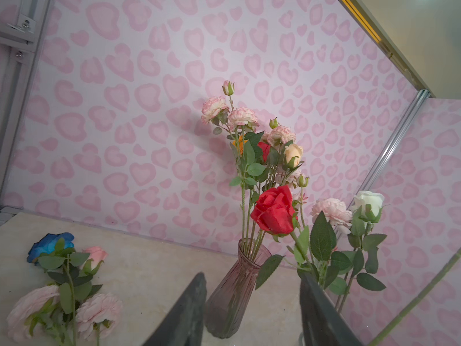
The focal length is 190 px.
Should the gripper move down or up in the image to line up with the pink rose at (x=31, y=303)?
Down.
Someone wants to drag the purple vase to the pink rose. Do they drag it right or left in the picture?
Left.
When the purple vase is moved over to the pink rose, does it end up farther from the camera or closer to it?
Closer.
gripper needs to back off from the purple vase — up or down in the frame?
Up.
